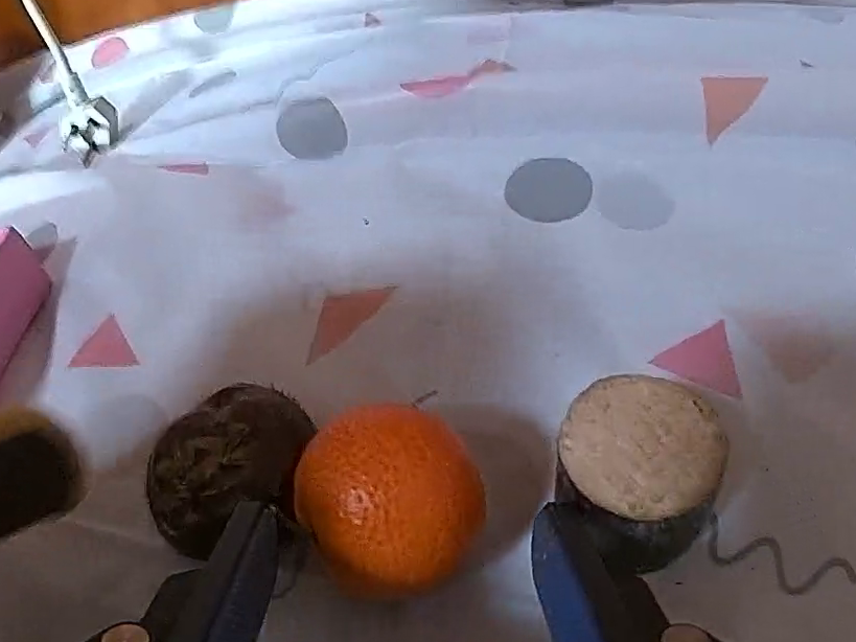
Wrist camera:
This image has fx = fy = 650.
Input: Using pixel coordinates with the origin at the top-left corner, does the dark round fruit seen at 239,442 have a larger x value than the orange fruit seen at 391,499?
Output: No.
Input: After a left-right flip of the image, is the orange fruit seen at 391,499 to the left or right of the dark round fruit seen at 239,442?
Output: Left.
